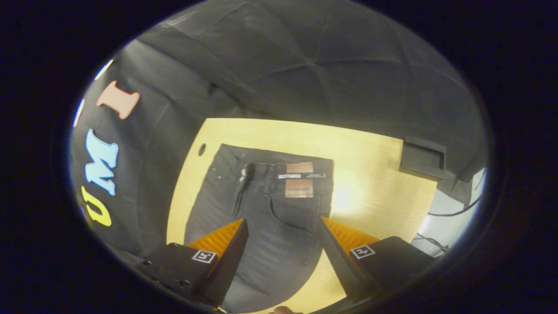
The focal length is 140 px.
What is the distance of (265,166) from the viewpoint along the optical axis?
25.2 centimetres

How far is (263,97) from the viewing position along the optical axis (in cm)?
56.2

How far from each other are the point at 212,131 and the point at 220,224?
1.236 feet

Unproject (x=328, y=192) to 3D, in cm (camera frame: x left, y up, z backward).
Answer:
(-7.2, -5.3, -19.1)

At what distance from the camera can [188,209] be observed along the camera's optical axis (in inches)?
15.43

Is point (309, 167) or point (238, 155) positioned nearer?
point (309, 167)

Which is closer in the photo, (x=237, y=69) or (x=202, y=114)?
(x=237, y=69)

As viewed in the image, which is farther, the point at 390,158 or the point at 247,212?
the point at 247,212

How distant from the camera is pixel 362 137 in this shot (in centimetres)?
19.4

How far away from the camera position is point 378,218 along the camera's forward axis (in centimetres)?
14.1

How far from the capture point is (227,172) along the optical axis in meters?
0.311

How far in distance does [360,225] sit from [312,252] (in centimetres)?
8.3

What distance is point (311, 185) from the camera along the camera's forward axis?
203 mm

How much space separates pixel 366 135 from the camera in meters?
0.191

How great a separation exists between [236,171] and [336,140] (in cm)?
21.5

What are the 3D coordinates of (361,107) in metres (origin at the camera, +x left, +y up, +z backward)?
(-0.269, 0.197, -0.372)

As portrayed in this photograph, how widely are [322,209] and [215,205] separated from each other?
24.2 cm

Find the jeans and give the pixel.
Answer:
(270, 209)
